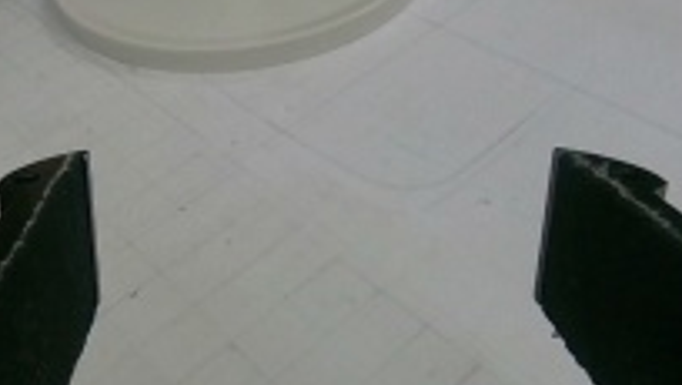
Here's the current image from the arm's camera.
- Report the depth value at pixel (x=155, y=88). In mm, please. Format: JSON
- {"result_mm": 323}
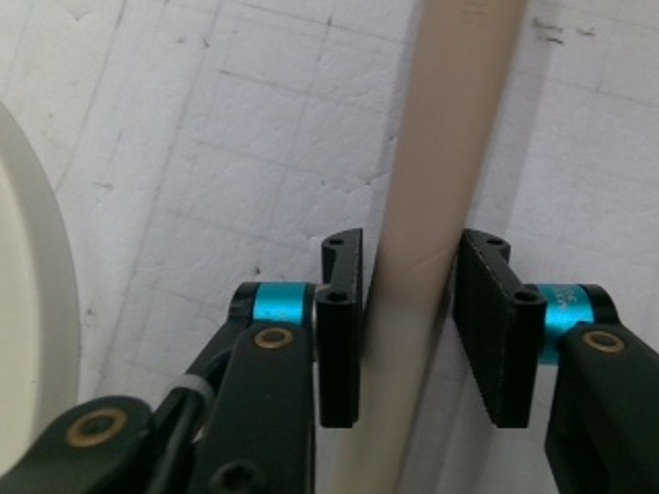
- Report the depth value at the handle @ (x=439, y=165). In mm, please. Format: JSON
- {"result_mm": 89}
